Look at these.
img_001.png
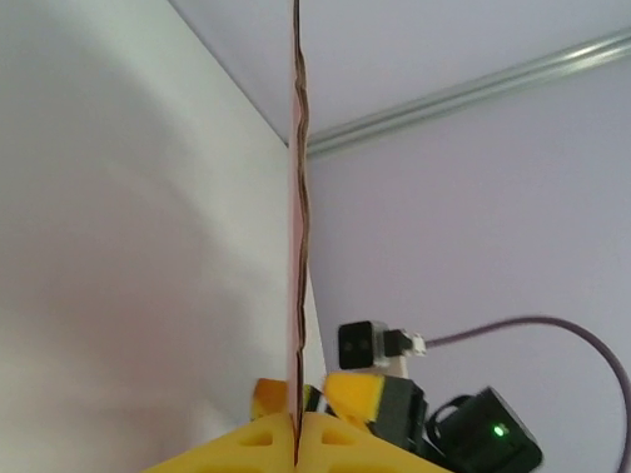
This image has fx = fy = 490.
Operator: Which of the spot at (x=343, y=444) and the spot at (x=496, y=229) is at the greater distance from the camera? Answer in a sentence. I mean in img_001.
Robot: Between the spot at (x=496, y=229) and the spot at (x=343, y=444), the one that lies farther from the camera is the spot at (x=496, y=229).
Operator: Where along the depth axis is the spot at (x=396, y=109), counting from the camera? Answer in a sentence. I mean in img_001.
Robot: The range from the camera to the spot at (x=396, y=109) is 34.3 inches.
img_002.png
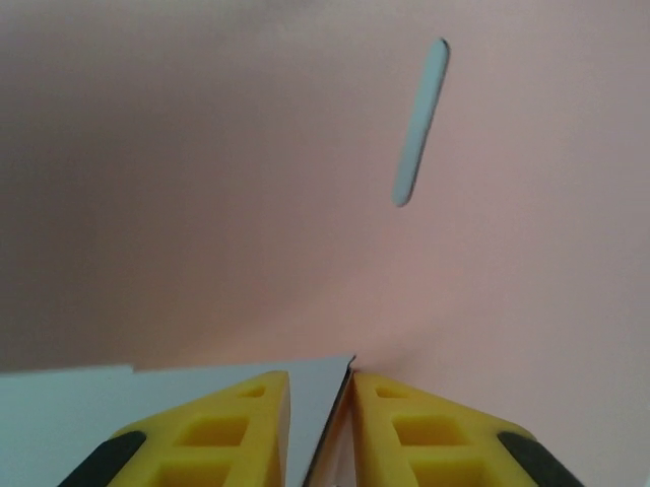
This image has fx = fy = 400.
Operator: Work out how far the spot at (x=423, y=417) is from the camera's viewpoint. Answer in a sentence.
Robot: Looking through the camera, the spot at (x=423, y=417) is about 2.8 inches away.
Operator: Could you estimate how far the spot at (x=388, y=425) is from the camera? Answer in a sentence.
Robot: Looking through the camera, the spot at (x=388, y=425) is about 2.6 inches away.
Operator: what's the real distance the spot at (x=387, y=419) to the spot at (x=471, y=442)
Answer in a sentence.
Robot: The estimated distance from the spot at (x=471, y=442) to the spot at (x=387, y=419) is 0.5 inches.
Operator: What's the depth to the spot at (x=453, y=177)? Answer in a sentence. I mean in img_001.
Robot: The camera is separated from the spot at (x=453, y=177) by 32.6 inches.
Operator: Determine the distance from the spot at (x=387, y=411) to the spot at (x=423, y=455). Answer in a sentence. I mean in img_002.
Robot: Between the spot at (x=387, y=411) and the spot at (x=423, y=455), the distance is 0.5 inches.
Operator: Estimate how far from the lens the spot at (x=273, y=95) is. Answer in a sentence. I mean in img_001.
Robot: In camera coordinates, the spot at (x=273, y=95) has a depth of 32.1 inches.
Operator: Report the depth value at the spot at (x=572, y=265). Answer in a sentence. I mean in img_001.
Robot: The spot at (x=572, y=265) sits 28.4 inches from the camera.
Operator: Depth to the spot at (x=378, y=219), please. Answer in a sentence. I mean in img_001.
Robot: The spot at (x=378, y=219) sits 33.4 inches from the camera.
